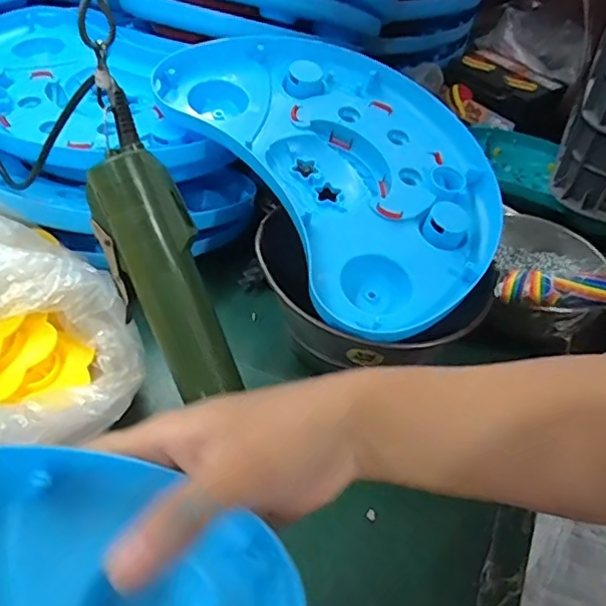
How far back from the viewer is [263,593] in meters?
0.246

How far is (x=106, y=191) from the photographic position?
332 millimetres

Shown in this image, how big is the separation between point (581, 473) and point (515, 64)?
0.649 meters

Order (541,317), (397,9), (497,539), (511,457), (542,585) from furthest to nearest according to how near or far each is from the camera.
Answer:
(397,9)
(542,585)
(541,317)
(497,539)
(511,457)

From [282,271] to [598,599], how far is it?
0.470 meters

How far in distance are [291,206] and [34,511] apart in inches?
11.26

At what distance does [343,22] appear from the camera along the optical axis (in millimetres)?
626

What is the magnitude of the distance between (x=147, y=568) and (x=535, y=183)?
0.663 metres

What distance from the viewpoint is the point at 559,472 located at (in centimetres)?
29.1

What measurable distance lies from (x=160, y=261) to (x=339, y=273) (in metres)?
0.145

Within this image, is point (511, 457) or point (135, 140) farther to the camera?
point (135, 140)

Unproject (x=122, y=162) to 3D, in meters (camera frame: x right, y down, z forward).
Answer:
(-0.106, -0.083, 0.329)

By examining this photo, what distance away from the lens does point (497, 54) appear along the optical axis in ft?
2.584

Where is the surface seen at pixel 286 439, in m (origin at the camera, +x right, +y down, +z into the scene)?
(-0.007, 0.057, 0.235)

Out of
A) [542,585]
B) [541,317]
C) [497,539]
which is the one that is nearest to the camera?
[497,539]

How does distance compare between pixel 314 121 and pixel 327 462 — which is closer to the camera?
pixel 327 462

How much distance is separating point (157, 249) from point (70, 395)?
0.124 meters

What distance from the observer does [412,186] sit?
49.2cm

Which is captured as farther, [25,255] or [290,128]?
[290,128]

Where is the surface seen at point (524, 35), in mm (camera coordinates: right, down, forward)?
(316, -382, 802)

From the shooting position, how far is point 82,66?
582 mm

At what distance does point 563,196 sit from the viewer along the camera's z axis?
61.9 centimetres

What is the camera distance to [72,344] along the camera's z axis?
1.367ft
